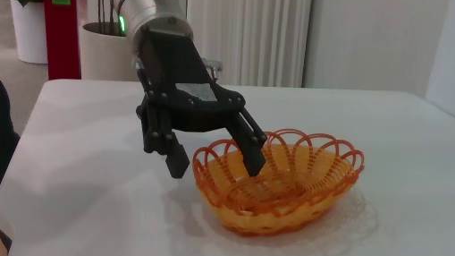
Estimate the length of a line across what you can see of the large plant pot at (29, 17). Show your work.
Actual size ≈ 35.6 cm
Edges: (27, 3), (31, 61)
Apparent size = sqrt((31 - 27)^2 + (61 - 3)^2) = 58 px
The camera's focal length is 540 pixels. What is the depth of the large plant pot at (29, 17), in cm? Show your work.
Depth = focal length * actual size / apparent size = 540 * 35.6 / 58 = 331.4 cm
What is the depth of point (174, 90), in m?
0.46
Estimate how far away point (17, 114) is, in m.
2.58
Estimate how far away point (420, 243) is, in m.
0.48
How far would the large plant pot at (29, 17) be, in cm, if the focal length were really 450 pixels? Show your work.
Depth = focal length * actual size / apparent size = 450 * 35.6 / 58 = 276.2 cm
